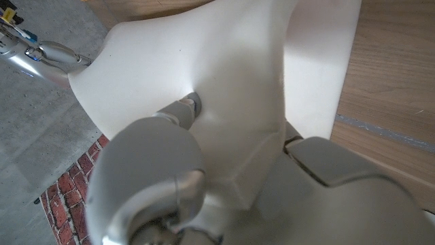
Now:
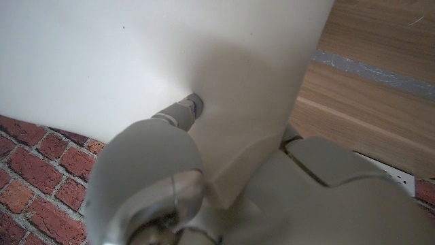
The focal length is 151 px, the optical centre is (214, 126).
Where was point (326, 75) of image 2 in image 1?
[365, 135]
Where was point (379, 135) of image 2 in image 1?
out of view
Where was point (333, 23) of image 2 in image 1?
[358, 105]
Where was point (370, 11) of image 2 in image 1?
[381, 103]
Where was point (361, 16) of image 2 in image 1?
[376, 104]
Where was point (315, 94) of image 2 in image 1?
[360, 148]
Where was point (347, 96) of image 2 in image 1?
[390, 153]
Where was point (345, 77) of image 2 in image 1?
[382, 139]
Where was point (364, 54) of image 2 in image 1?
[390, 125]
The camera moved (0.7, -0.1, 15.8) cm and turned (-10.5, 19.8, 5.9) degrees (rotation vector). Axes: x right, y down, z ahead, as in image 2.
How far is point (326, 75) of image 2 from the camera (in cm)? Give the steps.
In image 1: (365, 135)
Lens distortion: small, but non-square pixels can throw off triangulation
Depth ≈ 24.3 cm
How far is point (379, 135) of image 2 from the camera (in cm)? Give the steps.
In image 1: out of view, so can't triangulate
Depth ≈ 30.5 cm
